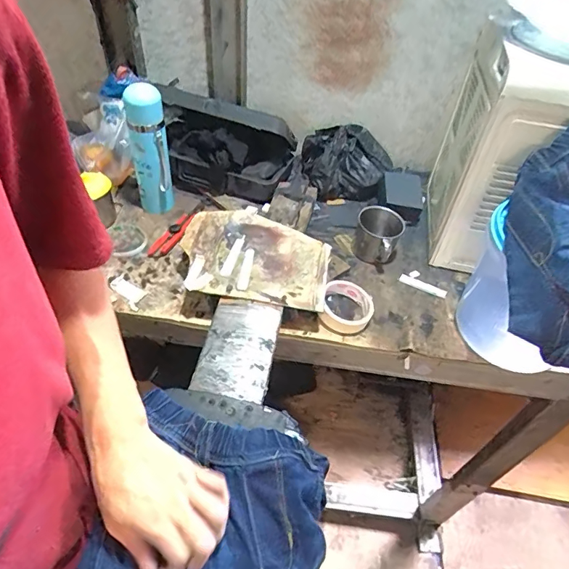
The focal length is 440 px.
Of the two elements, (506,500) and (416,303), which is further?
(506,500)

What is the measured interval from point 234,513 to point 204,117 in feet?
2.25

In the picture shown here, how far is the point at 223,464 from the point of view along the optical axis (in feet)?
1.58

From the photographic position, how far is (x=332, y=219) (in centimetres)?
91.5

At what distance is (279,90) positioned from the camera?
106.1cm

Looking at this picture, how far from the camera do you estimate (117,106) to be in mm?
937

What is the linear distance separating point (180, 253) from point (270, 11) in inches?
21.36

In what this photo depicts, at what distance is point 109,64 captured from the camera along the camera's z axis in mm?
940

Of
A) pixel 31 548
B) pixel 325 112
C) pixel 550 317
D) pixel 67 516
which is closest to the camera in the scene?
pixel 31 548

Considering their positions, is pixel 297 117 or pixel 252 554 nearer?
pixel 252 554

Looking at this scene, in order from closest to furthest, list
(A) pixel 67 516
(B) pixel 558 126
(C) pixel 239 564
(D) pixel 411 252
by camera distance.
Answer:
(A) pixel 67 516, (C) pixel 239 564, (B) pixel 558 126, (D) pixel 411 252

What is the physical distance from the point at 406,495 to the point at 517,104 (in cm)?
113.6

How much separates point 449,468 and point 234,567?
1160mm

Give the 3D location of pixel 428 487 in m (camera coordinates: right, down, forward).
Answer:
(0.442, 0.622, 1.351)

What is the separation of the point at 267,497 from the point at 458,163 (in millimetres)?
632

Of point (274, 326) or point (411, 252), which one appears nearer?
point (274, 326)

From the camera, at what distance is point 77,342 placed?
422 mm

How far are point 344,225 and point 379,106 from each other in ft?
1.06

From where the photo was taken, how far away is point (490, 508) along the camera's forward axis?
1.37 m

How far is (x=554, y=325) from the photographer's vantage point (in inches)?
19.65

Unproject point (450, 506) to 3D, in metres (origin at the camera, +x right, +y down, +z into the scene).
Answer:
(0.441, 0.592, 1.171)

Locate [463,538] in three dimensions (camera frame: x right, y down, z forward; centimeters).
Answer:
(53.0, 75.3, 130.3)

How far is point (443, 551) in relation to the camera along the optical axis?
1273 mm
